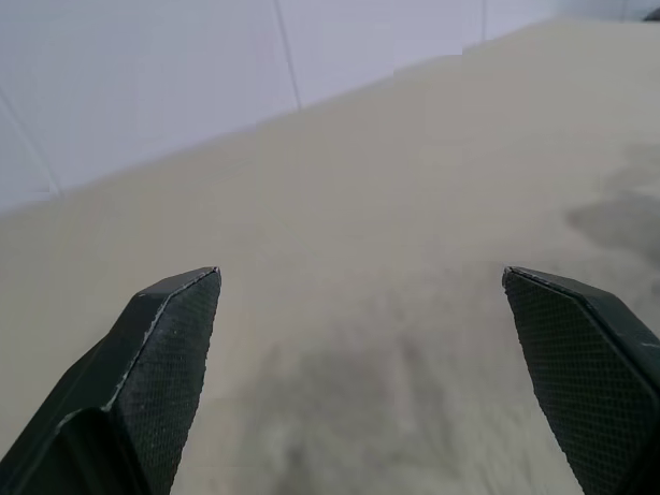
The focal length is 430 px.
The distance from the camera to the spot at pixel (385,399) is 8.4 in.
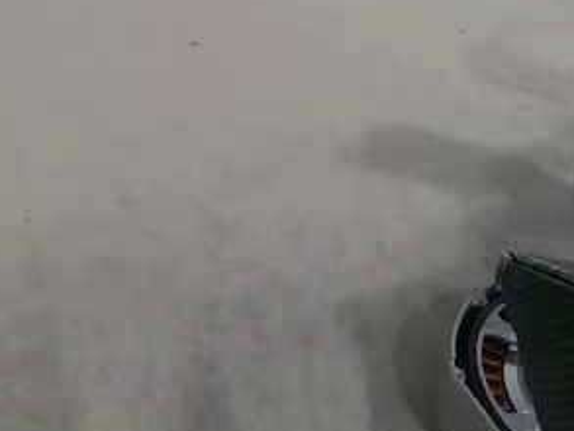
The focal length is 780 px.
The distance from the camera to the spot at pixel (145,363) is 9.3 in.
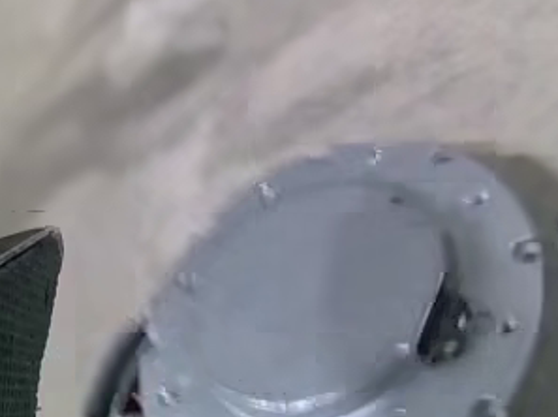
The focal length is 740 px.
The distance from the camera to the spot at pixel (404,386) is 5.5 in.
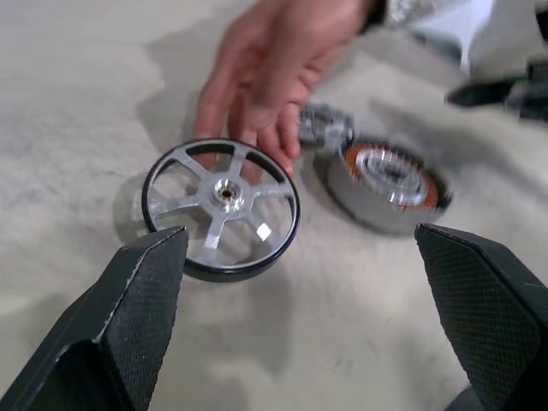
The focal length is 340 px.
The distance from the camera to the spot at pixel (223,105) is 8.3 in.
